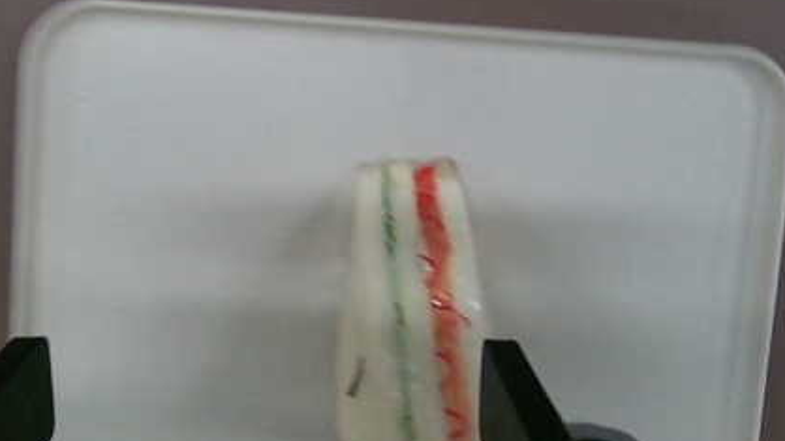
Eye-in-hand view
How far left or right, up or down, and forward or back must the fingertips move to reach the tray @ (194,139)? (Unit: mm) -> left by 51 / up by 9 / forward by 198
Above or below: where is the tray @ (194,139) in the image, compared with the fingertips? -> above
